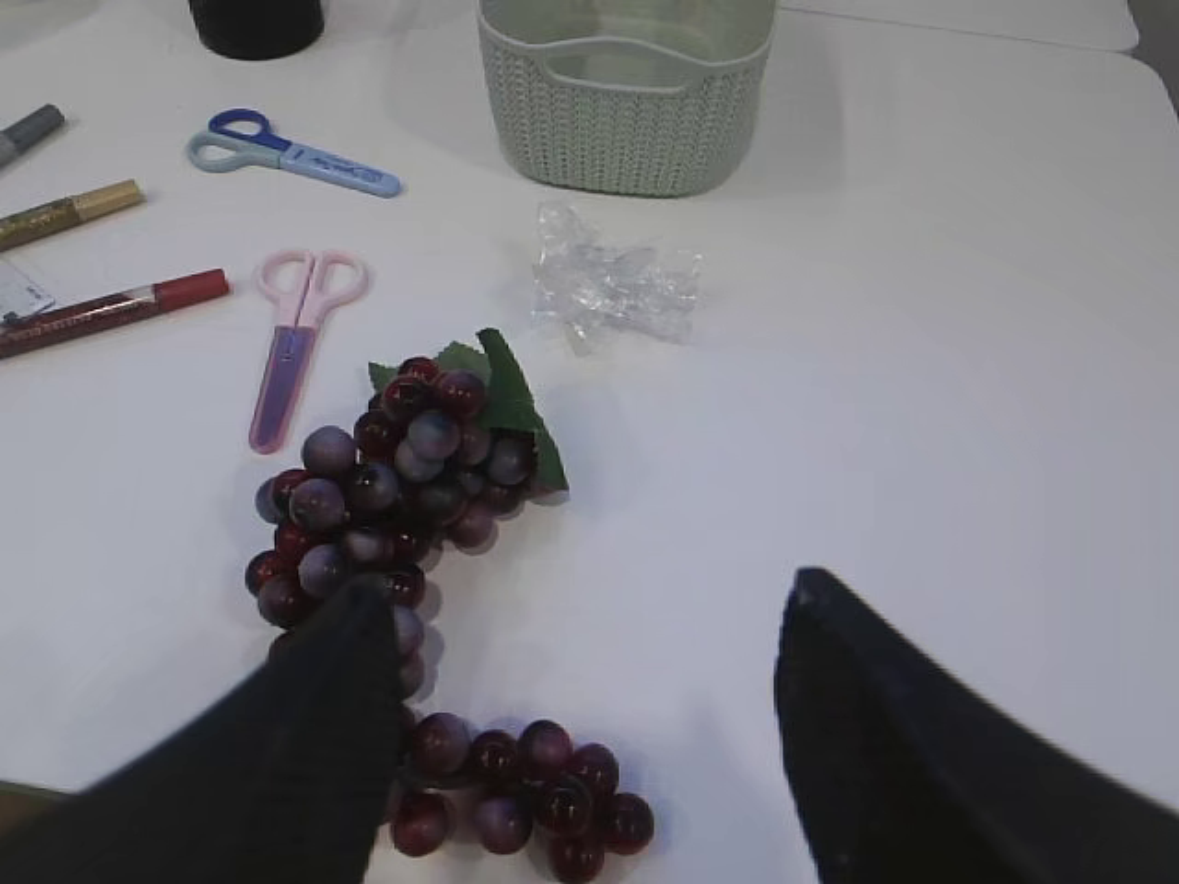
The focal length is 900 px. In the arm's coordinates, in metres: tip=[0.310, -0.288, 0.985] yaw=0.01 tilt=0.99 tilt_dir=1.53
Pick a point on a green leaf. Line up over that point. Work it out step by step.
Green leaf: at (374, 367)
Going straight down, the gripper lands at: (530, 819)
Offset right in the image ≈ -0.074 m
Offset up in the image ≈ 0.196 m
Image right, in the arm's axes = (cos(yaw), sin(yaw)) = (cos(0.01), sin(0.01)) = (1.000, 0.010)
Image up, in the arm's axes = (-sin(yaw), cos(yaw)) = (-0.010, 1.000)
Move = offset right × image right + offset up × image up = -0.074 × (1.000, 0.010) + 0.196 × (-0.010, 1.000) = (-0.076, 0.195) m
New position = tip + move = (0.310, -0.288) + (-0.076, 0.195) = (0.234, -0.093) m
Distance to move = √((-0.076)² + 0.195²) = 0.209 m
Lined up before moving (within 0.02 m)? 0.209 ≥ 0.02, so no
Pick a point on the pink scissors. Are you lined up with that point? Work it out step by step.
Pink scissors: at (304, 304)
Going straight down, the gripper lands at: (530, 819)
Offset right in the image ≈ -0.114 m
Offset up in the image ≈ 0.239 m
Image right, in the arm's axes = (cos(yaw), sin(yaw)) = (cos(0.01), sin(0.01)) = (1.000, 0.010)
Image up, in the arm's axes = (-sin(yaw), cos(yaw)) = (-0.010, 1.000)
Move = offset right × image right + offset up × image up = -0.114 × (1.000, 0.010) + 0.239 × (-0.010, 1.000) = (-0.116, 0.238) m
New position = tip + move = (0.310, -0.288) + (-0.116, 0.238) = (0.194, -0.050) m
Distance to move = √((-0.116)² + 0.238²) = 0.265 m
Lined up (within 0.02 m)? 0.265 ≥ 0.02, so no
